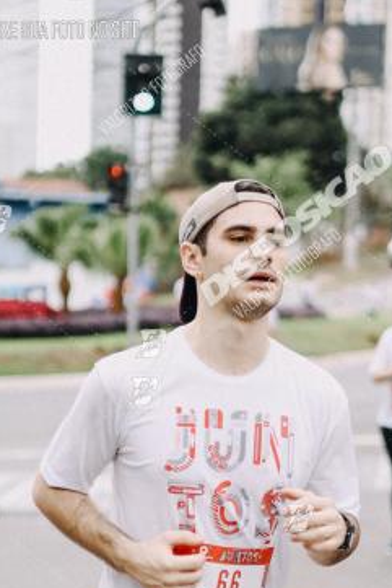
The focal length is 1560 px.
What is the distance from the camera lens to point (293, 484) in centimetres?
318

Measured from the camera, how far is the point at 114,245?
22.1 meters

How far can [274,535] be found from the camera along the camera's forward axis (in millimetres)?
3182

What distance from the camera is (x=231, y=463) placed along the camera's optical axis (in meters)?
3.13

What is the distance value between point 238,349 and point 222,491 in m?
0.29

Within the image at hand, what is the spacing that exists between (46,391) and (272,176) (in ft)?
71.5

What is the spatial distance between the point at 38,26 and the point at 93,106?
1.43m

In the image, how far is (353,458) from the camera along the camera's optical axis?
338 cm

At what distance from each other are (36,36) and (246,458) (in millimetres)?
1955

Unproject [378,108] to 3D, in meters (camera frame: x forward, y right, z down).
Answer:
(62.90, 7.24, -7.33)

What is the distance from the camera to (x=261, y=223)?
3.15 m

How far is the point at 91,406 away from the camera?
3171 mm

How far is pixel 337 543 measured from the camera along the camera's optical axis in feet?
10.2

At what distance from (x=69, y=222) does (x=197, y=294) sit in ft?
52.4

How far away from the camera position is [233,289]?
10.2 ft

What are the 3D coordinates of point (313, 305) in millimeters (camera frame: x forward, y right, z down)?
(37592, 2809, 275)

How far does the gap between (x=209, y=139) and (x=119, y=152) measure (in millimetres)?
36244

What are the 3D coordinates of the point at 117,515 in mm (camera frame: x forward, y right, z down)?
(3198, -161, 455)
